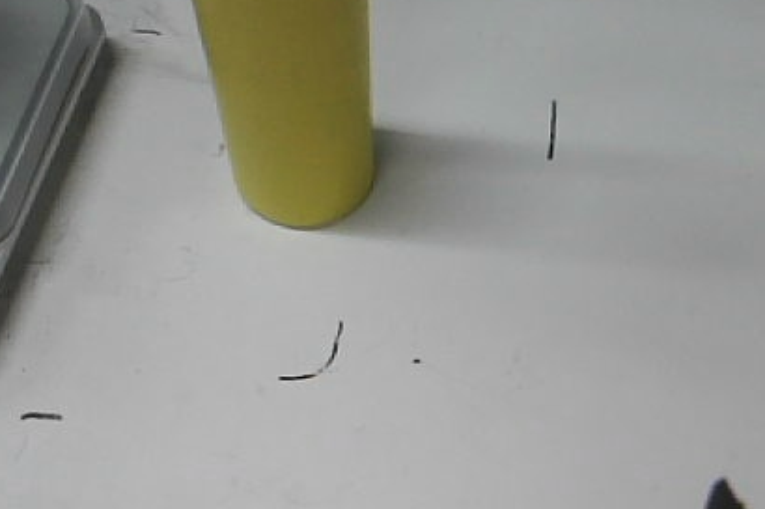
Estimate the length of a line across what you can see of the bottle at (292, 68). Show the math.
Real span ≈ 6.0 cm
Edges: (209, 72), (370, 66)
Apparent span = √((370 − 209)² + (72 − 66)²) = 161 px
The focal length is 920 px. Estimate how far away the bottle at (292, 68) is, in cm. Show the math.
Depth = focal length × real span / apparent span = 920 × 6.0 / 161 = 34.3 cm
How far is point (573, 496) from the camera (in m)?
0.358
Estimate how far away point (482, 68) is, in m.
0.471
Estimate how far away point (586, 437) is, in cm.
37.1
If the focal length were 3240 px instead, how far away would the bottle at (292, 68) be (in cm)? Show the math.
Depth = focal length × real span / apparent span = 3240 × 6.0 / 161 = 120.7 cm
